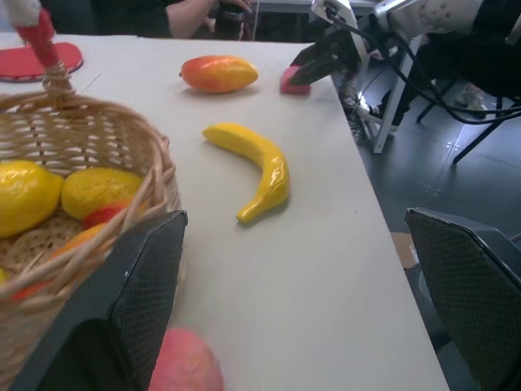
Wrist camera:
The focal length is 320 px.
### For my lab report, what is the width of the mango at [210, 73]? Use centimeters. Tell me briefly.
About 5.5 centimeters, judging by the image.

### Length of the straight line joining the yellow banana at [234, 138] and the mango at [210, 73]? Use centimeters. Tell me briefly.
Estimated: 16.6 centimeters.

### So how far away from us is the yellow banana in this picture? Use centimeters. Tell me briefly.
37.3 centimeters, roughly.

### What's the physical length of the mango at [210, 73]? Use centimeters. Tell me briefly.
I'd say 11.8 centimeters.

